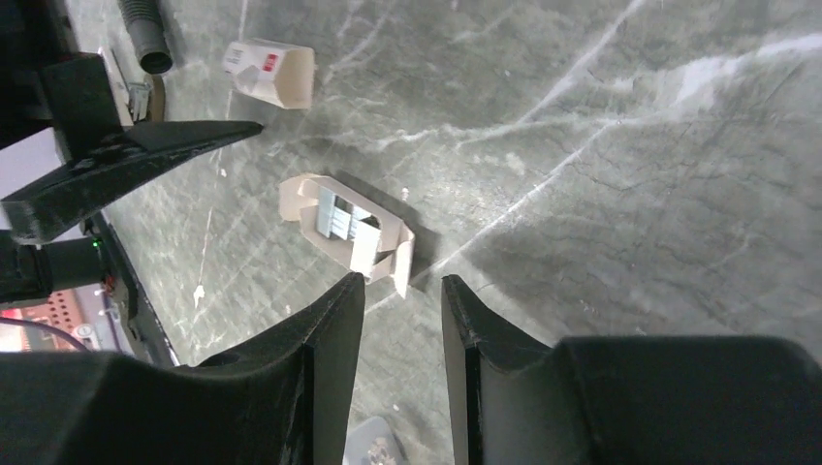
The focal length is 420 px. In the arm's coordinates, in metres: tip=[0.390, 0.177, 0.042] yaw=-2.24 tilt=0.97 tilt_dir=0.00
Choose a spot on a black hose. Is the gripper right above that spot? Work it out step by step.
Black hose: at (138, 26)
Spot straight below the gripper: (454, 267)
Offset right in the picture ≈ -0.272 m
Offset up in the picture ≈ 0.142 m
Picture right, in the arm's axes = (cos(yaw), sin(yaw)) = (cos(-2.24), sin(-2.24)) = (-0.620, -0.784)
Picture up, in the arm's axes = (-sin(yaw), cos(yaw)) = (0.784, -0.620)
Move = offset right · picture right + offset up · picture up = -0.272 · (-0.620, -0.784) + 0.142 · (0.784, -0.620) = (0.280, 0.125) m
Target = tip + move = (0.390, 0.177) + (0.280, 0.125) = (0.670, 0.302) m
Length of the move = √(0.280² + 0.125²) = 0.307 m
Lined up (within 0.02 m)? 0.307 ≥ 0.02, so no
